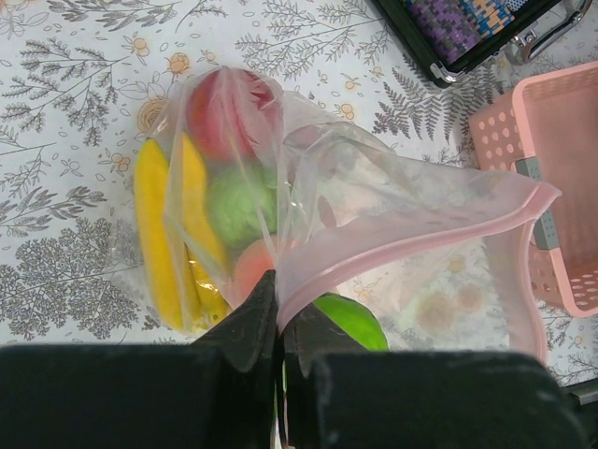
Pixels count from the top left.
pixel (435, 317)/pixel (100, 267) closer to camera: pixel (100, 267)
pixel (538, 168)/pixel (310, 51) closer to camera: pixel (538, 168)
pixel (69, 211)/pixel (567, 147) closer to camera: pixel (69, 211)
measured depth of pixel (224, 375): 0.04 metres
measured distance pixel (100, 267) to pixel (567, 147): 0.49 metres
